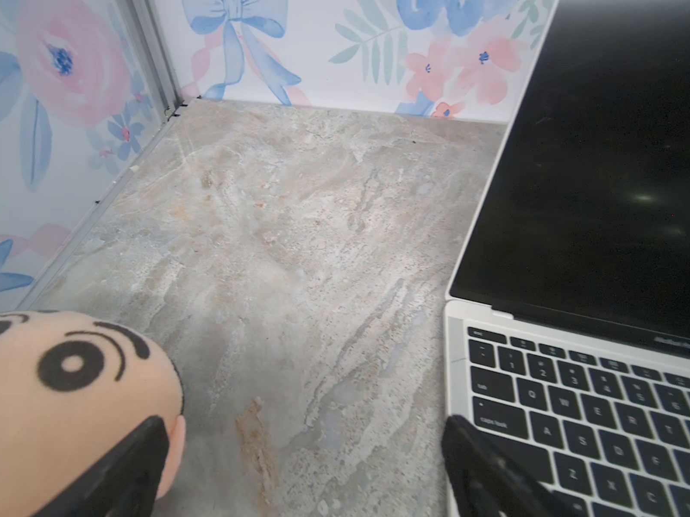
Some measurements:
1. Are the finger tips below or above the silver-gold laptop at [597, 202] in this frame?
below
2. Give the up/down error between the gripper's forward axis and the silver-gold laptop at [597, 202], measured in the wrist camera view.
up 4 cm
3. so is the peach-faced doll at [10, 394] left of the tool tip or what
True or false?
true
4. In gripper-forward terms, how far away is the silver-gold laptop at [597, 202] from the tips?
approximately 11 cm
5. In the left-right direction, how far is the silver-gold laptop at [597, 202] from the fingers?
right 18 cm
